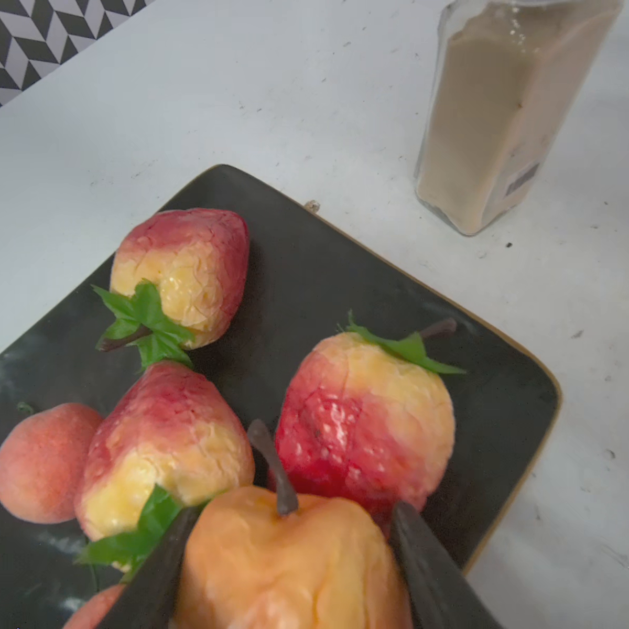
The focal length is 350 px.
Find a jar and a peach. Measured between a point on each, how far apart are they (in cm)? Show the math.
Jar: at (519, 49), depth ≈ 11.4 cm
Peach: at (44, 451), depth ≈ 12.4 cm
Offset in the image plane ≈ 20.3 cm
Depth offset = 12.4 - 11.4 = 1.0 cm
Straight-line distance = √(offset in the image plane² + depth offset²) = √(20.3² + 1.0²) = 20.3 cm
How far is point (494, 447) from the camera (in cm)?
12.7
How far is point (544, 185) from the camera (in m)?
0.19
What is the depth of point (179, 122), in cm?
27.0
